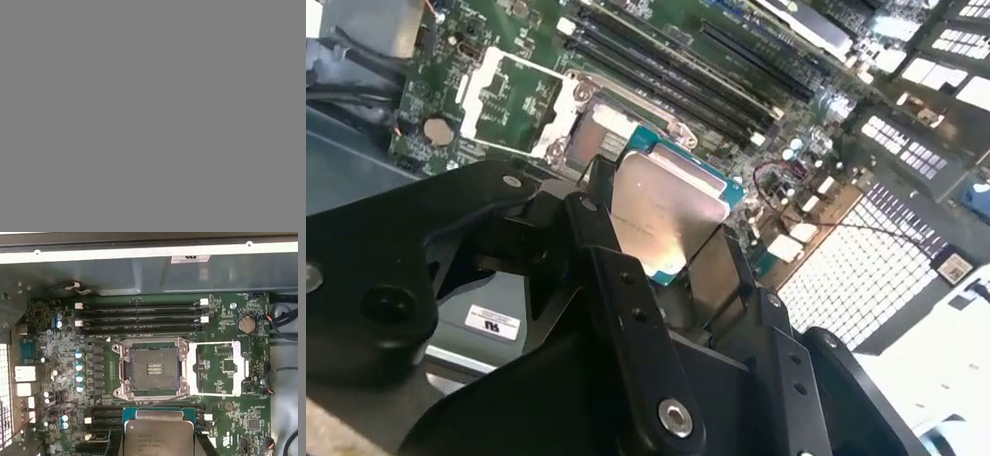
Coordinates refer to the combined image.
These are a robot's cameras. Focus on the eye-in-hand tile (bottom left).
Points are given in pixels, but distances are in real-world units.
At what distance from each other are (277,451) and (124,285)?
285 millimetres

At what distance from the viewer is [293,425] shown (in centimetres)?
33.6

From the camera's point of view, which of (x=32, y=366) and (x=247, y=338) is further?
(x=247, y=338)

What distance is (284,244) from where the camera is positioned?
0.174 m

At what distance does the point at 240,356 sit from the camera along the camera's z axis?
0.289 m

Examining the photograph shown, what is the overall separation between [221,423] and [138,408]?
194 mm

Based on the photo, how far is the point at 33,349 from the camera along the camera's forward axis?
12.34 inches

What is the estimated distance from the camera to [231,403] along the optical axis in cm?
32.0

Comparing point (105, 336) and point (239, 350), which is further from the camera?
point (105, 336)

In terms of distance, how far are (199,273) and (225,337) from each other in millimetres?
104

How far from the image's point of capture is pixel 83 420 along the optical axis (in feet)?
1.024

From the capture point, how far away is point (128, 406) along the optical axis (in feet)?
1.034

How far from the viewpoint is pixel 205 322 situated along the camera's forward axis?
1.004 ft

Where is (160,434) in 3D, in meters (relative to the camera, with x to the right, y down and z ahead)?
(0.007, 0.056, 0.156)

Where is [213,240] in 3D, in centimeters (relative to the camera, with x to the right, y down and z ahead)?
(4.1, -6.7, 17.4)

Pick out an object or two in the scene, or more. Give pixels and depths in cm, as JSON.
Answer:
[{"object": "cpu", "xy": [158, 450], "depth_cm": 15.5}]

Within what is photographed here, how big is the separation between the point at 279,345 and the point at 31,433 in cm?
33.3
